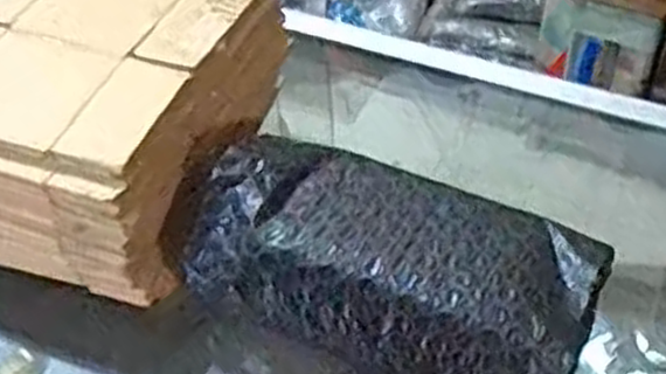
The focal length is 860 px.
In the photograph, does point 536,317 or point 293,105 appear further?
point 293,105

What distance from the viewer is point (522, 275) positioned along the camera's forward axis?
443mm

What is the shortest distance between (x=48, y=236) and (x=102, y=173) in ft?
0.253

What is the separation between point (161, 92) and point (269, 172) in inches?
2.99

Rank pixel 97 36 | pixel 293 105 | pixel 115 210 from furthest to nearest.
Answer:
pixel 293 105 → pixel 97 36 → pixel 115 210

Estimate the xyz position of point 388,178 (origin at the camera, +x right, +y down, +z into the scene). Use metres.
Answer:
(0.032, -0.005, 0.496)

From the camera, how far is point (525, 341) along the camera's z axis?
42.2cm

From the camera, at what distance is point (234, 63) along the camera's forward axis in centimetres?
54.6

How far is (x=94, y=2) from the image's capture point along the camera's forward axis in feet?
1.806

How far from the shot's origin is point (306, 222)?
473mm

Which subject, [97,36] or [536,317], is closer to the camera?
[536,317]

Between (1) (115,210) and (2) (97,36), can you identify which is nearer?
(1) (115,210)

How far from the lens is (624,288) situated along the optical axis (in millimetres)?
650

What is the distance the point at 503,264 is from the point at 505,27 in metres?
1.556

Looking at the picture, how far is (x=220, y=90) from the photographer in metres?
0.541

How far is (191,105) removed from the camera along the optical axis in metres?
0.518

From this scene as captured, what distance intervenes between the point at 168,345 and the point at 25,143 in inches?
8.11

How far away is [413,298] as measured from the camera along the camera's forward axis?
444 mm

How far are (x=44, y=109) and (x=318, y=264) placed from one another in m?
0.172

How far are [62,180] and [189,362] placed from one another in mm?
209

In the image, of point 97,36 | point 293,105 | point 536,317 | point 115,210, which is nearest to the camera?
point 536,317

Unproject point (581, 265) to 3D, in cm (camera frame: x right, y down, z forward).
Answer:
(13.1, 4.2, 44.9)

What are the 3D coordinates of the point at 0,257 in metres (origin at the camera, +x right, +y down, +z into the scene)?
(-0.203, 0.042, 0.570)
